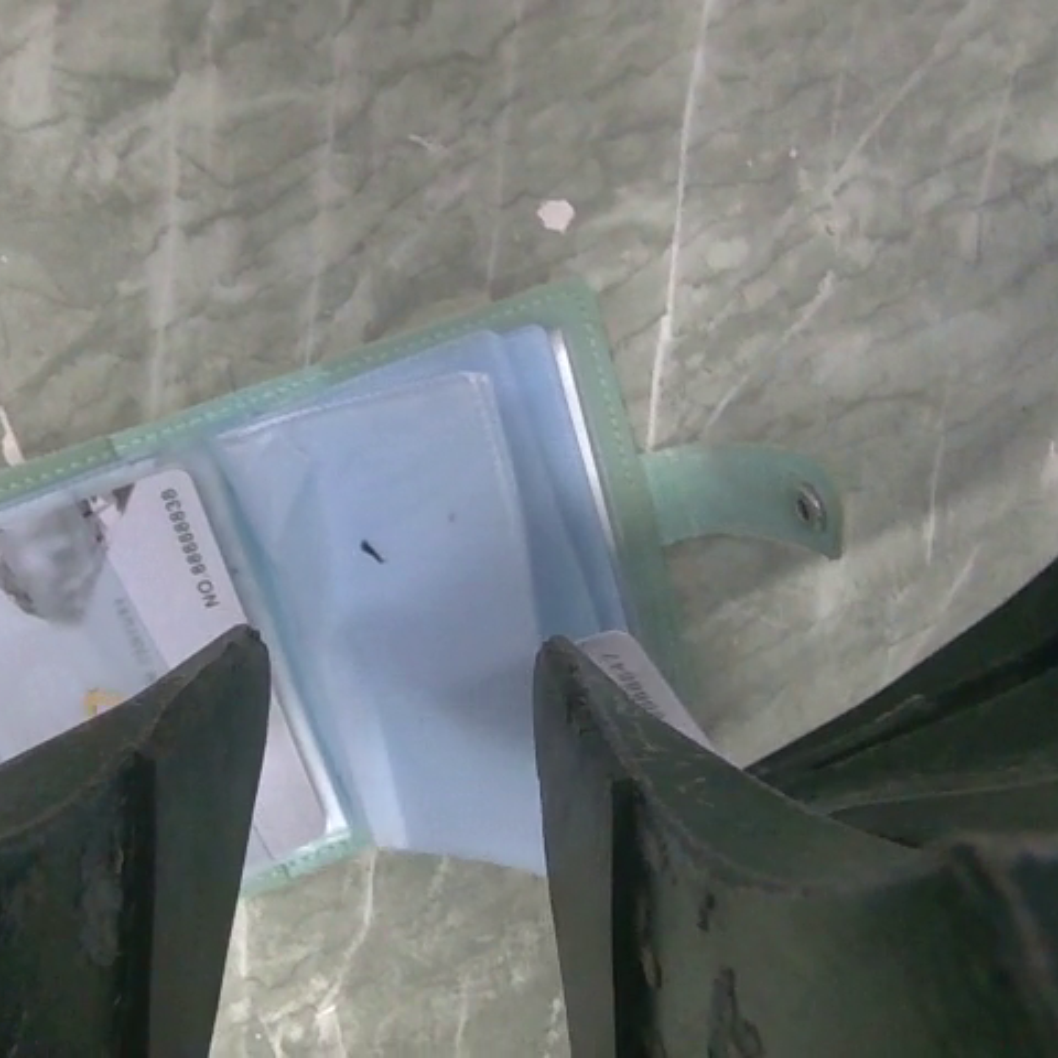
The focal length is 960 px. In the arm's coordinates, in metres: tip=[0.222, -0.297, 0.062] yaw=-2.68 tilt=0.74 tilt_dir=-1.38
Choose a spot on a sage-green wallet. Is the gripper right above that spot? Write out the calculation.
Sage-green wallet: pixel (404, 508)
Spot straight below the gripper: (350, 576)
Offset right in the image ≈ 0.011 m
Offset up in the image ≈ 0.015 m
Image right, in the arm's axes = (cos(yaw), sin(yaw)) = (cos(-2.68), sin(-2.68)) = (-0.895, -0.445)
Image up, in the arm's axes = (-sin(yaw), cos(yaw)) = (0.445, -0.895)
Move = offset right * image right + offset up * image up = 0.011 * (-0.895, -0.445) + 0.015 * (0.445, -0.895) = (-0.003, -0.018) m
Goal = tip + move = (0.222, -0.297) + (-0.003, -0.018) = (0.219, -0.315) m
Distance to move = sqrt((-0.003)^2 + (-0.018)^2) = 0.018 m
Lined up (within 0.02 m)? 0.018 < 0.02, so yes
